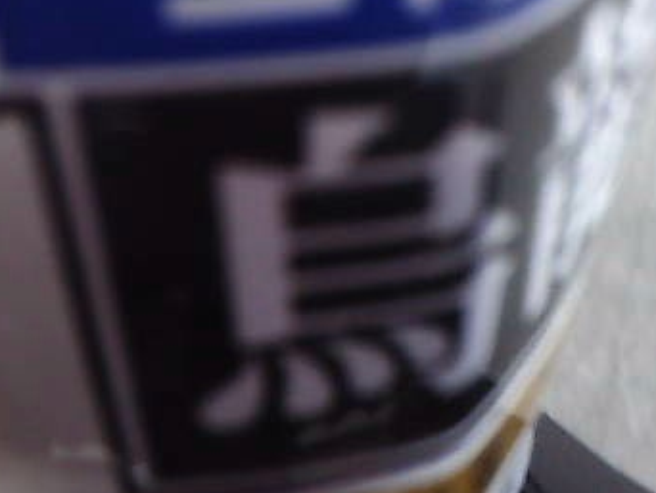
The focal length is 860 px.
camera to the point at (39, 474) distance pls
Depth: 2.5 inches.
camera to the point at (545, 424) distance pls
Depth: 3.9 inches.
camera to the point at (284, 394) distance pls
Depth: 2.4 inches.
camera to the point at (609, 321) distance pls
Depth: 8.8 inches.
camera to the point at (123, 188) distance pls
Depth: 2.0 inches.
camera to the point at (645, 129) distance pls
Depth: 10.3 inches.
